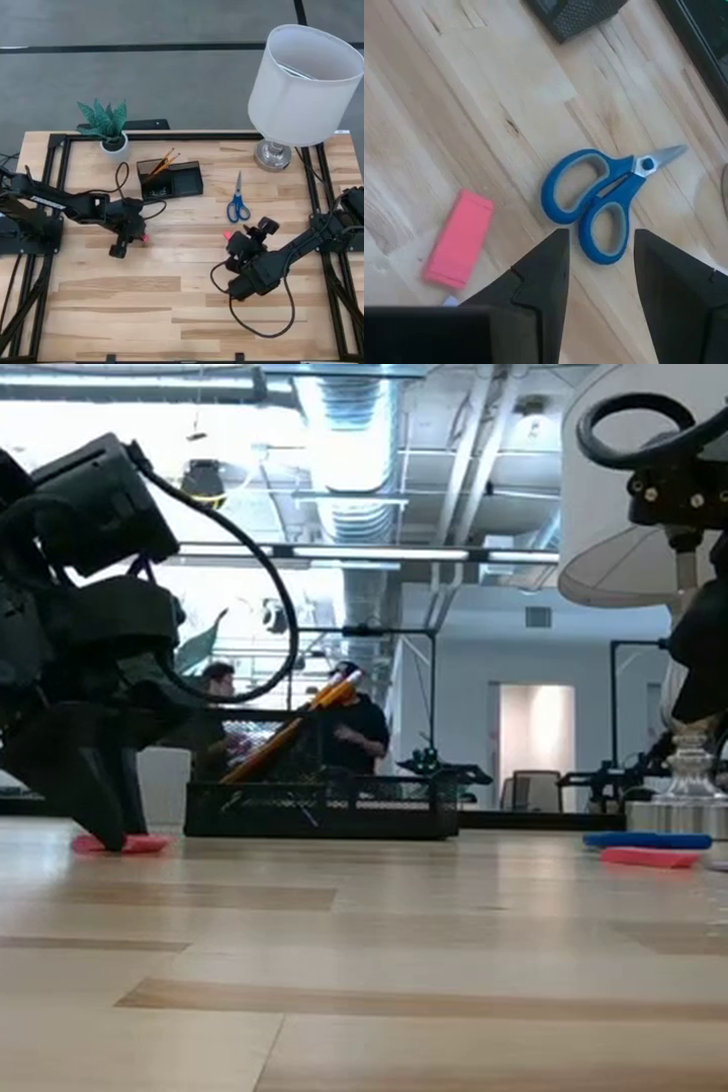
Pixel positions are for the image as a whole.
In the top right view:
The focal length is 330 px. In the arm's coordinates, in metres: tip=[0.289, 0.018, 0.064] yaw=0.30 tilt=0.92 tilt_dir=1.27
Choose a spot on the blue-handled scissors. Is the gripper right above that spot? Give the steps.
Blue-handled scissors: pixel (627, 189)
Going straight down, the gripper lands at: (493, 263)
Gap right in the image ≈ 0.097 m
Gap up in the image ≈ 0.060 m
Image right, in the arm's axes = (cos(yaw), sin(yaw)) = (cos(0.30), sin(0.30)) = (0.955, 0.296)
Image up, in the arm's axes = (-sin(yaw), cos(yaw)) = (-0.296, 0.955)
Move = gap right · image right + gap up · image up = 0.097 · (0.955, 0.296) + 0.060 · (-0.296, 0.955) = (0.075, 0.086) m
New position = tip + move = (0.289, 0.018) + (0.075, 0.086) = (0.364, 0.104) m
Distance to move = √(0.075² + 0.086²) = 0.114 m
Lined up (within 0.02 m)? 0.114 ≥ 0.02, so no
